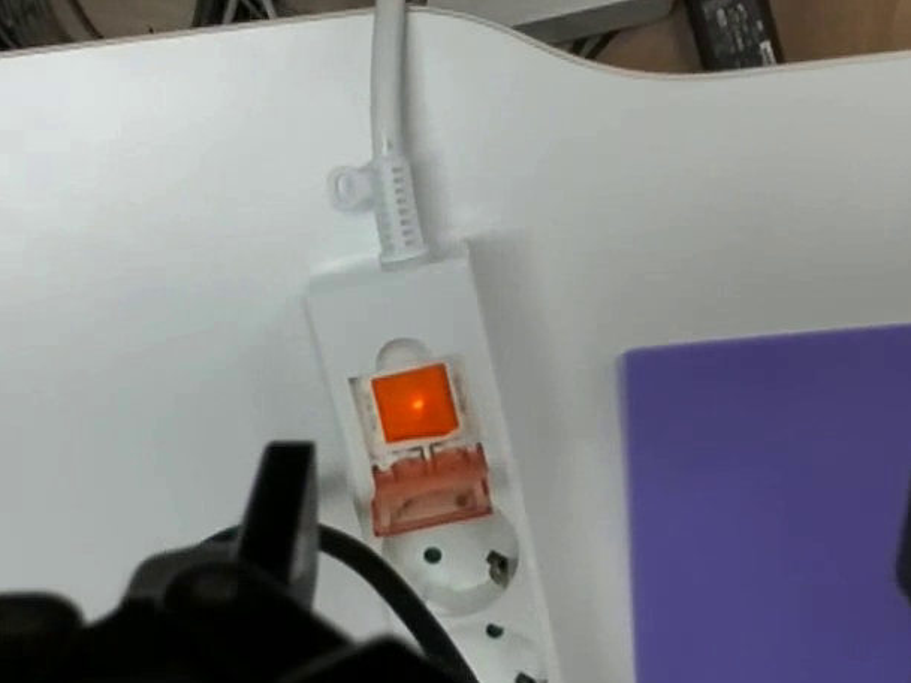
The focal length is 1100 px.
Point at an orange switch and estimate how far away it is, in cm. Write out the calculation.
Pixel: (415, 404)
Edges: (377, 413), (454, 397)
Apparent size = sqrt((454 - 377)^2 + (413 - 397)^2) = 79 px
True size ≈ 2.3 cm
Depth = focal length * true size / apparent size = 1100 * 2.3 / 79 = 32.0 cm
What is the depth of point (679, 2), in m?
1.029
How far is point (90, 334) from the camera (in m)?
0.345
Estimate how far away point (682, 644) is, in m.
0.368
